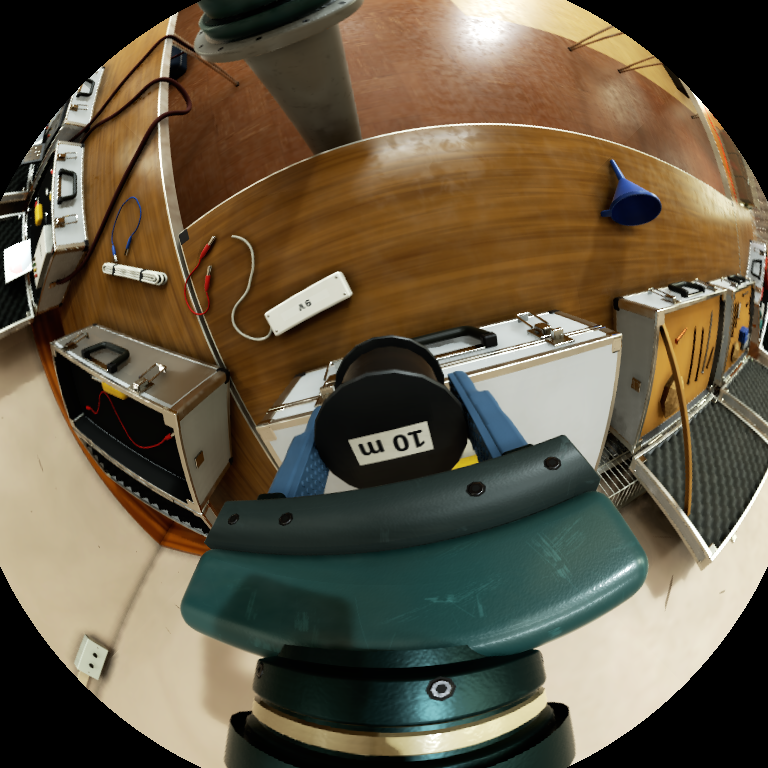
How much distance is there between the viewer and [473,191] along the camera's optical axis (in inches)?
11.21

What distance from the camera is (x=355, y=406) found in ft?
0.346

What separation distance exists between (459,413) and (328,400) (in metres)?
0.056

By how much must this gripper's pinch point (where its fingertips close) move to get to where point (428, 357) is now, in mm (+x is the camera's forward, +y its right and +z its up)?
(2, 23, 28)

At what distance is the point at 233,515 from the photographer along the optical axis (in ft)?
0.209

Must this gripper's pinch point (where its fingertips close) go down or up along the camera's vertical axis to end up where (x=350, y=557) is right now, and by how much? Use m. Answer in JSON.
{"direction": "down", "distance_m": 0.026}

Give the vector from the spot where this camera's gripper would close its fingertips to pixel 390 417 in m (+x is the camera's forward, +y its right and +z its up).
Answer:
(-0.045, -0.001, -0.003)

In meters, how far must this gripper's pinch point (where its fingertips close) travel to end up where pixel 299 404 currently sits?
0.172

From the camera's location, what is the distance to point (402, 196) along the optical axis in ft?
0.963

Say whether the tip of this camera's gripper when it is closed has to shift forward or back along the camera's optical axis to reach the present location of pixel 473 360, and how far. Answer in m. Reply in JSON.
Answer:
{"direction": "forward", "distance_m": 0.113}

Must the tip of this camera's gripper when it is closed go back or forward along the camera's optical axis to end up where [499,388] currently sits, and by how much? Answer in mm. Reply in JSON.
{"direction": "forward", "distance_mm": 90}

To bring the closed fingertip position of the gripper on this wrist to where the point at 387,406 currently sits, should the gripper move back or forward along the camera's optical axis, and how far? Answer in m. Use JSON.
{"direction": "back", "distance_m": 0.047}

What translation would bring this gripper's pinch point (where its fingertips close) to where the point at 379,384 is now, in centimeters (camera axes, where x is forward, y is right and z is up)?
(-5.1, -0.6, 1.1)

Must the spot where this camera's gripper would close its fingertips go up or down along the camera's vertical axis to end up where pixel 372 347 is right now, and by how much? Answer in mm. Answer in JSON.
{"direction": "up", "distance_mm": 33}

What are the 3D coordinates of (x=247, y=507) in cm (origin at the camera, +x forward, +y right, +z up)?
(6.7, -4.3, -3.9)

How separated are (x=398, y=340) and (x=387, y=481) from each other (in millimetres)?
80

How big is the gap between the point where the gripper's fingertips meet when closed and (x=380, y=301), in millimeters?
246

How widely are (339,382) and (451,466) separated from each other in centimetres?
8.5

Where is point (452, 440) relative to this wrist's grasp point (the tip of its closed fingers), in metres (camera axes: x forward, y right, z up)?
(-0.039, 0.027, -0.014)

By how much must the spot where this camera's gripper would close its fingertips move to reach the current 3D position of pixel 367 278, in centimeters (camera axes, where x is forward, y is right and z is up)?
(19.3, -2.8, 16.2)
